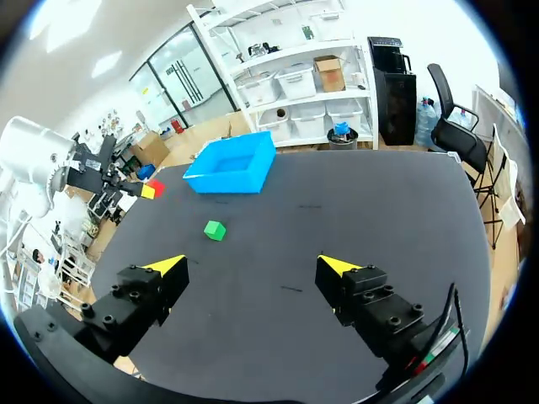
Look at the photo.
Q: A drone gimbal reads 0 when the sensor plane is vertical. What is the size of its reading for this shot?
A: 45 degrees
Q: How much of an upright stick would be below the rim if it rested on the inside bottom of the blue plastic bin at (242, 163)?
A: 7.1 cm
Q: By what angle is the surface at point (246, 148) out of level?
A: 85 degrees
